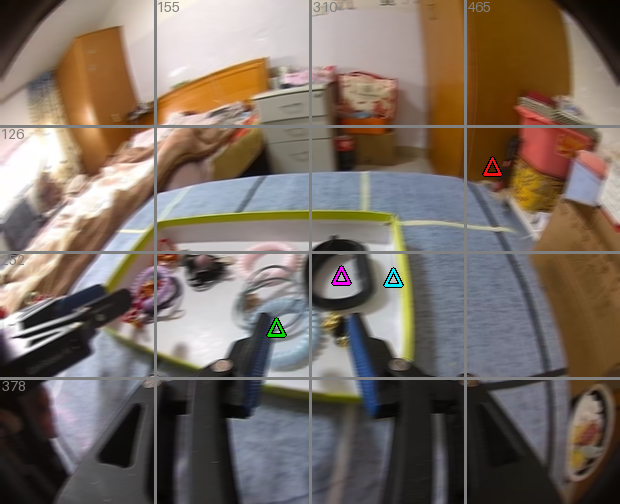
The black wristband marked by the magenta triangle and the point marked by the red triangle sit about 96 cm from each other.
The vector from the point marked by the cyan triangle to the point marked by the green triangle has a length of 10 cm.
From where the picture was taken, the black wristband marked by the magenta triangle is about 19 cm away.
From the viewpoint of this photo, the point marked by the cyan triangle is 18 cm away.
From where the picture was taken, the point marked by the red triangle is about 69 cm away.
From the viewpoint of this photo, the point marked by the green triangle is 16 cm away.
